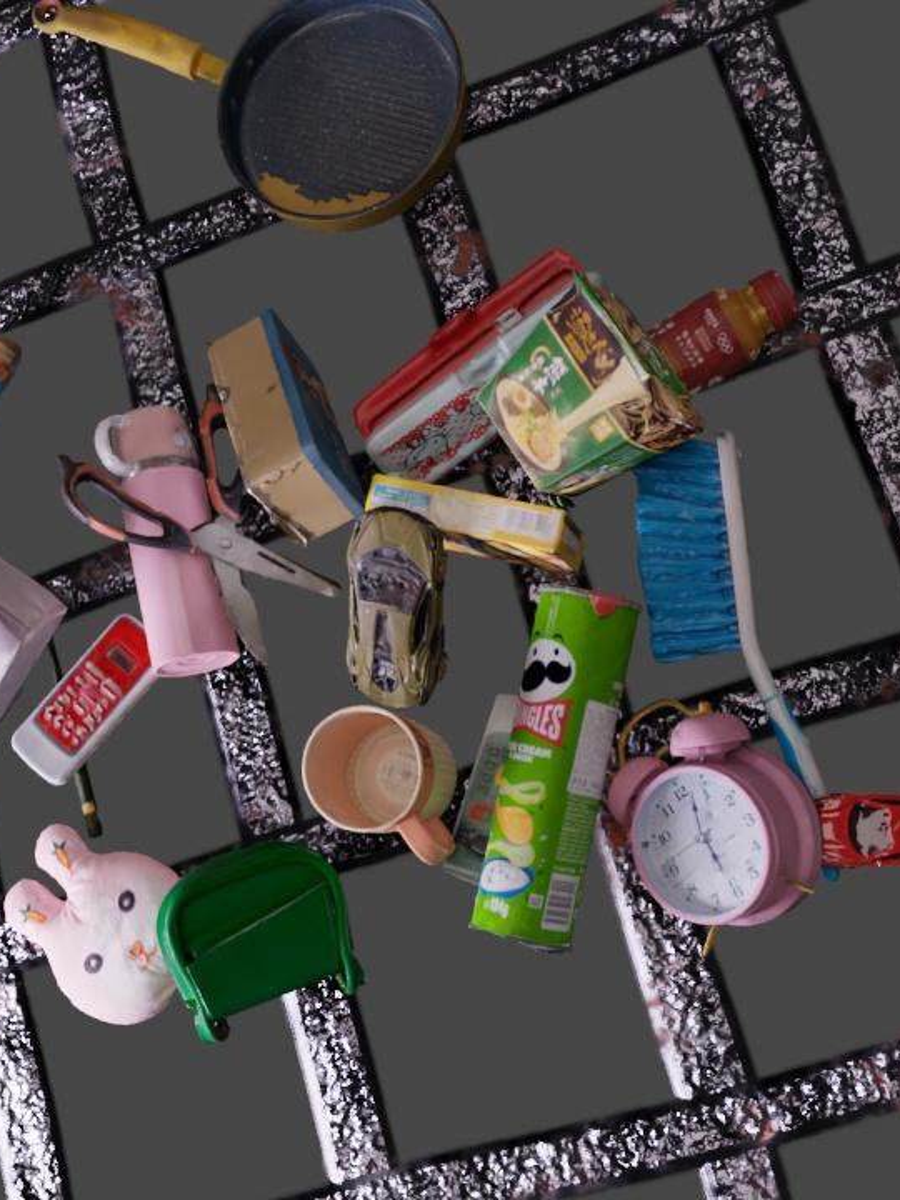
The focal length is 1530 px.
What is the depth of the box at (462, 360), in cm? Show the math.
Opposite edges: (372, 462), (583, 267)
True span across the line of sight ~ 20.3 cm
Apparent span = sqrt((583 - 372)**2 + (462 - 267)**2) = 287 px
Distance = focal length * true span / apparent span = 1530 * 20.3 / 287 = 108.2 cm
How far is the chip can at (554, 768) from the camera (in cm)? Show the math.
Opposite edges: (596, 592), (517, 941)
True span across the line of sight ~ 23.8 cm
Apparent span = sqrt((596 - 517)**2 + (941 - 592)**2) = 358 px
Distance = focal length * true span / apparent span = 1530 * 23.8 / 358 = 101.7 cm
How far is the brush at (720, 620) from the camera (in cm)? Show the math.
Opposite edges: (722, 432), (816, 796)
True span across the line of sight ~ 25.2 cm
Apparent span = sqrt((816 - 722)**2 + (796 - 432)**2) = 376 px
Distance = focal length * true span / apparent span = 1530 * 25.2 / 376 = 102.5 cm
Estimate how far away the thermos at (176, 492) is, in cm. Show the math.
Opposite edges: (137, 408), (207, 672)
True span across the line of sight ~ 20.4 cm
Apparent span = sqrt((207 - 137)**2 + (672 - 408)**2) = 273 px
Distance = focal length * true span / apparent span = 1530 * 20.4 / 273 = 114.3 cm
